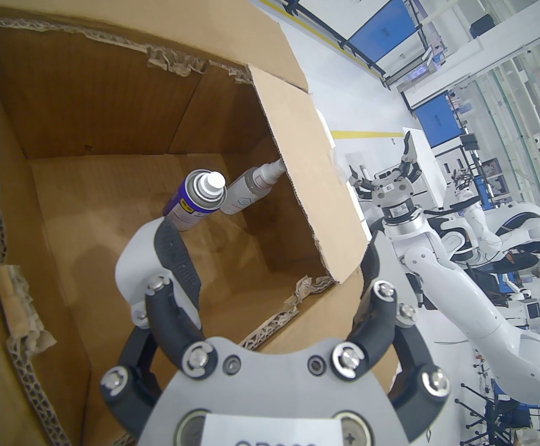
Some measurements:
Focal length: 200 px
In three-dimensional space, how far apart are the blue spray can at (x=194, y=201) and the white spray bottle at (x=250, y=189)? -> about 7.5 centimetres
Say whether the blue spray can at (x=194, y=201) is located less than 30 centimetres from the camera that shot this. True or false? -> true
Estimate how far from the lens the white spray bottle at (x=250, y=189) is. -> about 24.3 centimetres
Measure the straight-line distance from the surface at (x=119, y=341) to the surface at (x=401, y=78). -> about 644.0 centimetres
how far away is the surface at (x=119, y=341) from the camera in this shot -> about 19.4 centimetres
dist the surface at (x=384, y=209) to the surface at (x=250, y=178)? -> about 29.3 centimetres
